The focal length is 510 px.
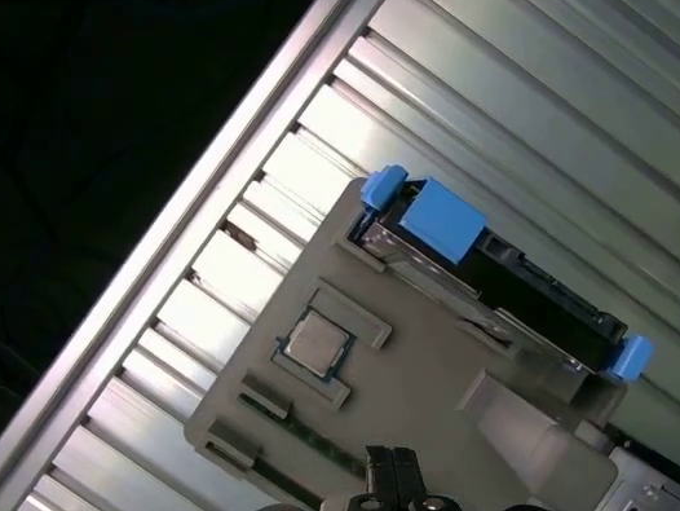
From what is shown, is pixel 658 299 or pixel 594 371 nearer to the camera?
pixel 594 371

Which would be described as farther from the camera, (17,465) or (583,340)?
(17,465)

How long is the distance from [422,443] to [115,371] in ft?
0.683

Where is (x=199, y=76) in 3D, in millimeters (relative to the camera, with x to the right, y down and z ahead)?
(-305, -388, 1134)

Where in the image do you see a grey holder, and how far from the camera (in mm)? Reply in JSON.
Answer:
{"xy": [387, 387], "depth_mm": 332}

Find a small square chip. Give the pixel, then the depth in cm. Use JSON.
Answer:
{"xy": [316, 339], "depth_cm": 32.5}

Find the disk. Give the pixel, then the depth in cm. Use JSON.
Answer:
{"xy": [535, 300], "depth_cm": 18.5}

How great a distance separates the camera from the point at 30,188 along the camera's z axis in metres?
1.135

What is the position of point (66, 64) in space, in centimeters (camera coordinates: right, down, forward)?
(-59.1, -41.4, 113.3)

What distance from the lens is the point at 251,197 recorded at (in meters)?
0.342

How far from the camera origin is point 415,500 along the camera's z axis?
11.5 cm

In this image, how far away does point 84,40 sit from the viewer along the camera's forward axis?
113.4 centimetres

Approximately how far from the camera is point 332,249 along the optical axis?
0.333m

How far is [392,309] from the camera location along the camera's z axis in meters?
0.332

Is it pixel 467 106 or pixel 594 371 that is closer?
pixel 594 371

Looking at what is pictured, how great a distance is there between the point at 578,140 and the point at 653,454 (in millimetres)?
206

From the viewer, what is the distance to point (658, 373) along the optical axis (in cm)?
33.9

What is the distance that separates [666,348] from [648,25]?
22.2 cm

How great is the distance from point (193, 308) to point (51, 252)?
3.153 ft

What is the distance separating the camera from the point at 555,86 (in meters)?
0.342
